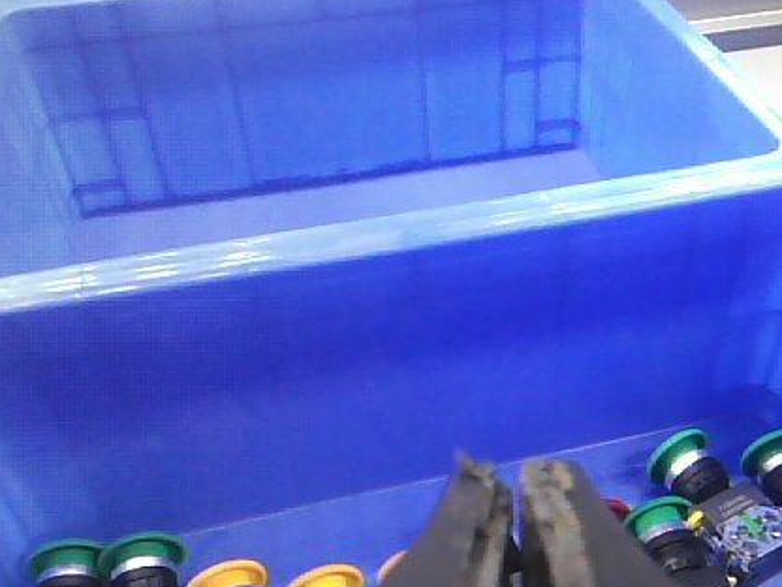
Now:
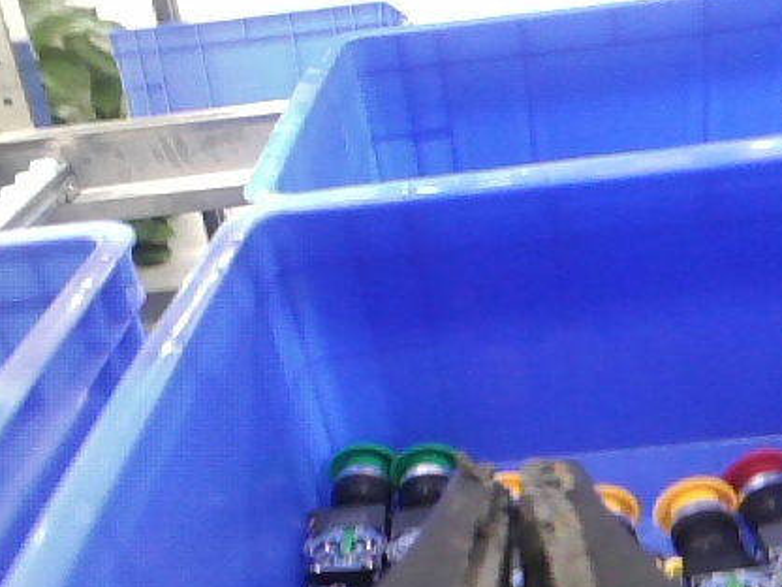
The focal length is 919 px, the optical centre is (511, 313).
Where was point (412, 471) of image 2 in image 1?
[123, 565]
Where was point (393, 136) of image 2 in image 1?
[76, 116]
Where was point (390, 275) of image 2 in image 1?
[75, 371]
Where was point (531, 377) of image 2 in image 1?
[248, 445]
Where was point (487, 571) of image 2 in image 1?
on the gripper
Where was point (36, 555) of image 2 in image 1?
out of view
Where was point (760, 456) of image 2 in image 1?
hidden
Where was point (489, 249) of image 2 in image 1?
[188, 337]
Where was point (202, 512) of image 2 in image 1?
out of view
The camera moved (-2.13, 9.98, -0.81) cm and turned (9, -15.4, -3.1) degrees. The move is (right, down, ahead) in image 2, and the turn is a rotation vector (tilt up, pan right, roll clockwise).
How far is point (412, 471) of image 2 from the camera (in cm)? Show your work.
Same point in image 1: (123, 565)
Lens distortion: small
With the camera's turn undone = (123, 565) rotated by (-9, 15.4, 3.1) degrees = (362, 688)
Disparity in y = 688 - 471 = 217 px
Pixels from centre = 688 - 313 = 375 px
Depth = (focal length * move down - pixels from centre * move ahead) / disparity = (919 * 9.98 - 375 * (-0.81)) / 217 = (9171.62 - (-303.75)) / 217 = 9475.37 / 217 = 43.7 cm
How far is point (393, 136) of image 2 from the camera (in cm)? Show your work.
Same point in image 1: (76, 116)
Lens distortion: small
With the camera's turn undone = (76, 116) rotated by (-9, 15.4, 3.1) degrees = (362, 259)
Disparity in y = 259 - 136 = 123 px
Pixels from centre = 259 - 313 = -54 px
Depth = (focal length * move down - pixels from centre * move ahead) / disparity = (919 * 9.98 - (-54) * (-0.81)) / 123 = (9171.62 - 43.74) / 123 = 9127.88 / 123 = 74.2 cm
